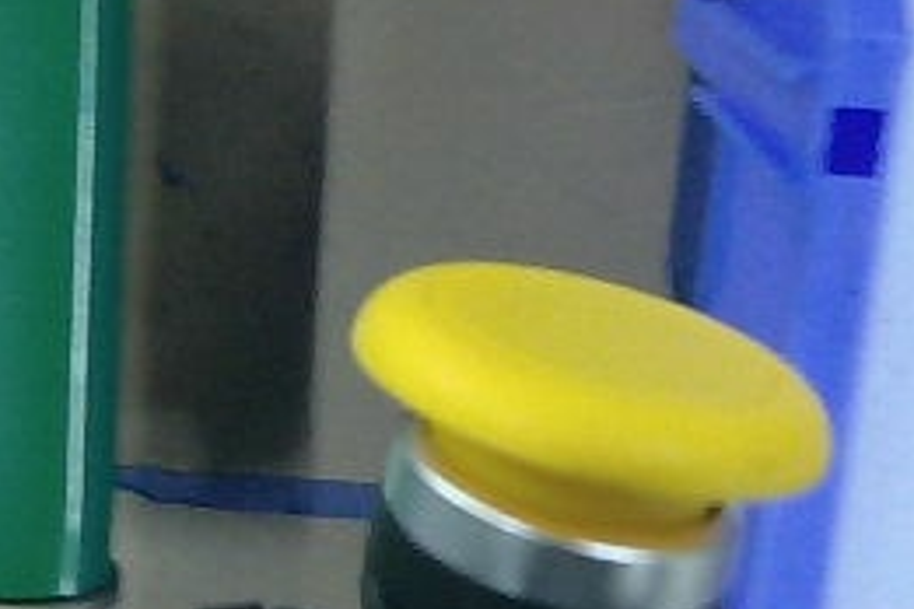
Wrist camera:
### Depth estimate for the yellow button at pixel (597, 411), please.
13.7 centimetres

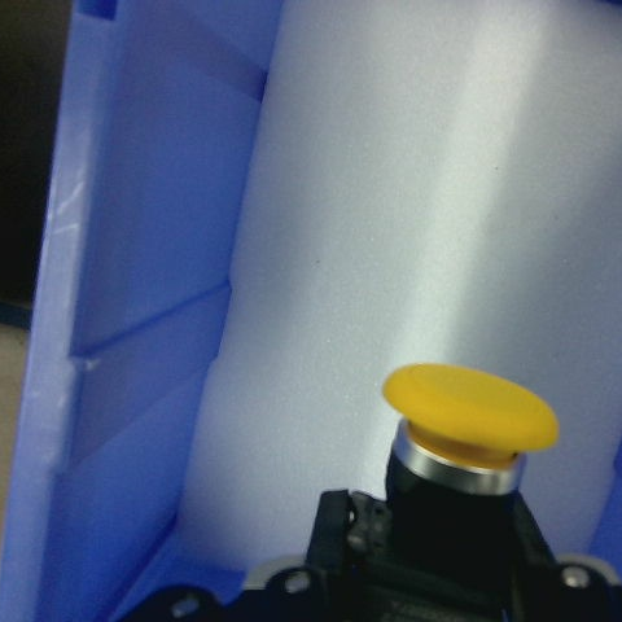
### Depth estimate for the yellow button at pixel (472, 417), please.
13.7 centimetres

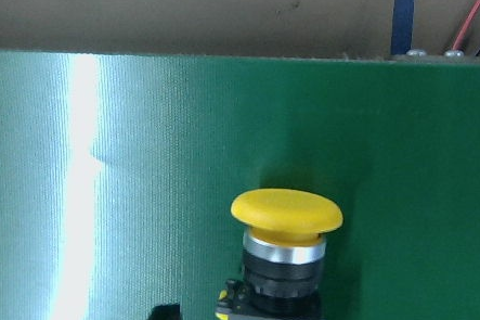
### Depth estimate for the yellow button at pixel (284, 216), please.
17.5 centimetres

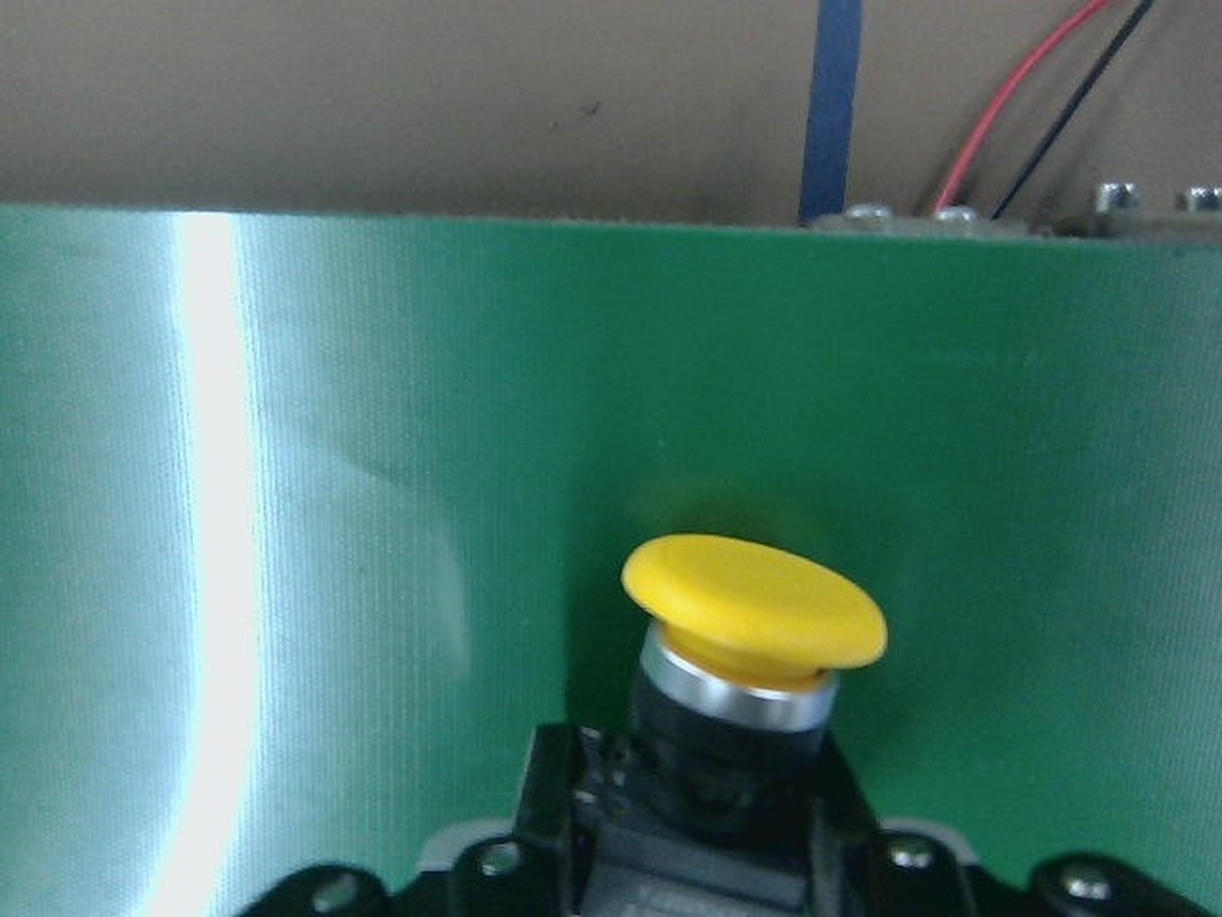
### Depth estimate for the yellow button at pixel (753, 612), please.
13.2 centimetres

